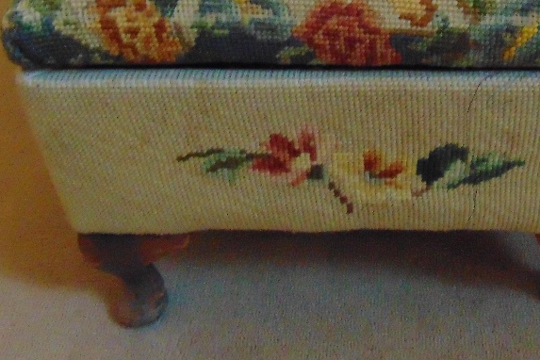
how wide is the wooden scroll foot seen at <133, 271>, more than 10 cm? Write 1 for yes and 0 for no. 0
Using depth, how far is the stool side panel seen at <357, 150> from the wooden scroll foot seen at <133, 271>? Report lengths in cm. 19.1
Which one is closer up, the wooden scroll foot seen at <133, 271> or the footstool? footstool
